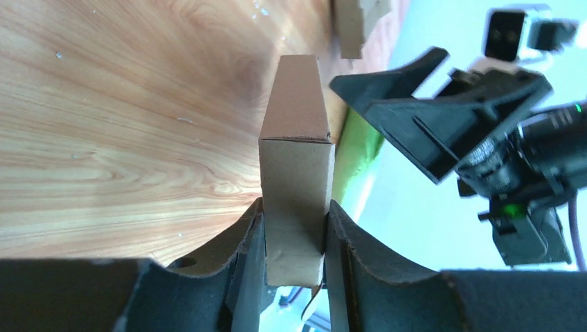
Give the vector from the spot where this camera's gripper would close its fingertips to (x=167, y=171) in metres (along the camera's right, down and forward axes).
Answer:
(-0.079, -0.016, 0.033)

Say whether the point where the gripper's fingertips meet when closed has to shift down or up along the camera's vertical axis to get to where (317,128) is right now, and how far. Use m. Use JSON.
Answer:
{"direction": "up", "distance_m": 0.032}

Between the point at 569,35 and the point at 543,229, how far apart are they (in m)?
0.173

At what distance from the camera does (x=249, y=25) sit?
208 millimetres

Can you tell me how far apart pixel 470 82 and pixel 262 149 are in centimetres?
22.5

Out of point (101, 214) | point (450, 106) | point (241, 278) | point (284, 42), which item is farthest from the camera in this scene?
point (284, 42)

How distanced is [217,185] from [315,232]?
0.133m

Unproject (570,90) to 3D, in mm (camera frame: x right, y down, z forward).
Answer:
(614, -178, 670)

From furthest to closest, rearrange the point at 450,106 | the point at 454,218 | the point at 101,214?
1. the point at 454,218
2. the point at 450,106
3. the point at 101,214

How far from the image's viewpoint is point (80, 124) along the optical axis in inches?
4.98

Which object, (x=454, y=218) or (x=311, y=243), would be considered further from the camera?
(x=454, y=218)

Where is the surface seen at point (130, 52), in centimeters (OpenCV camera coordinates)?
(-7.7, -5.3, 13.6)

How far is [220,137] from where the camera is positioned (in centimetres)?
22.0

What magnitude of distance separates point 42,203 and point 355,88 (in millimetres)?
245

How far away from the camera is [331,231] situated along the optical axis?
10.9 cm

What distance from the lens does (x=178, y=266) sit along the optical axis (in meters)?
0.068

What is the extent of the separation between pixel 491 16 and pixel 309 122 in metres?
0.249

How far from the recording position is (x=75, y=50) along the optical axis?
11.5 centimetres

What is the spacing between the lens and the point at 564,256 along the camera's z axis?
0.941 feet

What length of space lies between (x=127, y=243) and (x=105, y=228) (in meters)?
0.021

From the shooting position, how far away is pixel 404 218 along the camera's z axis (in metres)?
0.773

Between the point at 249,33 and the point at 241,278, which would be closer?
the point at 241,278

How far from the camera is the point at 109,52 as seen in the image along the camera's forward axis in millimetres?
128

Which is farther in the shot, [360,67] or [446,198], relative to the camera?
[446,198]

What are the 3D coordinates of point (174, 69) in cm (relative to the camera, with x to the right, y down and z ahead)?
(-6.8, -5.4, 16.2)

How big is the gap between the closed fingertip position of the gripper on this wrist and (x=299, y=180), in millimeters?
40

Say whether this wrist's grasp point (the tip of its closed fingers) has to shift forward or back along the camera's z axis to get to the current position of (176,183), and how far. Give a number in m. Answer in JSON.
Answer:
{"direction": "forward", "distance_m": 0.043}
